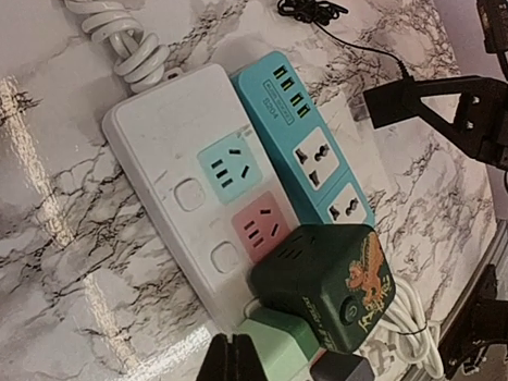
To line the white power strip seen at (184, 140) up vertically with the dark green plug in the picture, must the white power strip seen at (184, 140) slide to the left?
No.
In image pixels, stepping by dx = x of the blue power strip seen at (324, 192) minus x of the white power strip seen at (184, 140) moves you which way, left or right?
Right.
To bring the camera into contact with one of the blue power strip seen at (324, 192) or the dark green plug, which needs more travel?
The blue power strip.
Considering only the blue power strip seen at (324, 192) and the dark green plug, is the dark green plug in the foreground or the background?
The foreground.
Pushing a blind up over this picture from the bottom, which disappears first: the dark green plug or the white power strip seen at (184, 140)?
The dark green plug.
